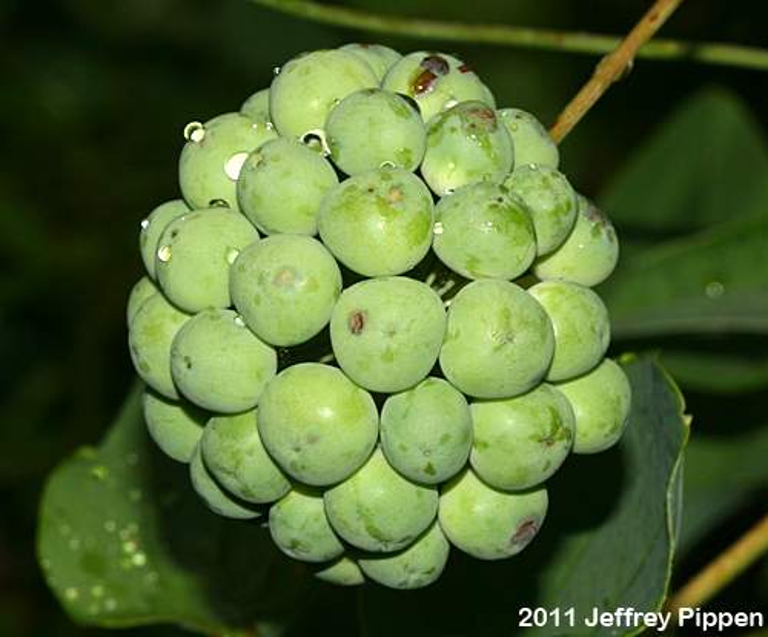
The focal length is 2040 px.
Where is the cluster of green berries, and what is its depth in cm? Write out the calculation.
Pixel: (377, 316)
Edges: (326, 54), (427, 584)
Span in the image = √((427 - 326)² + (584 - 54)²) = 540 px
Actual span ≈ 4.4 cm
Distance = focal length × actual span / span in the image = 2040 × 4.4 / 540 = 16.6 cm
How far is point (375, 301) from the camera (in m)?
0.163
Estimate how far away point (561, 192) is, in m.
0.169
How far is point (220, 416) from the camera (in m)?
0.171
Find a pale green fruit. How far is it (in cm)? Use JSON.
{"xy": [317, 424], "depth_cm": 16.2}
